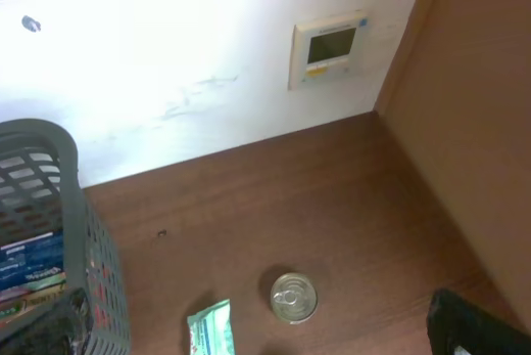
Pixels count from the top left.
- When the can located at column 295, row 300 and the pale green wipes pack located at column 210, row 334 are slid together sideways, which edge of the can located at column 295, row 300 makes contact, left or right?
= left
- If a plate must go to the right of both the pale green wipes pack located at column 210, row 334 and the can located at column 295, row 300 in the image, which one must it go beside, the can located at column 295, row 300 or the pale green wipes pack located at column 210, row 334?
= the can
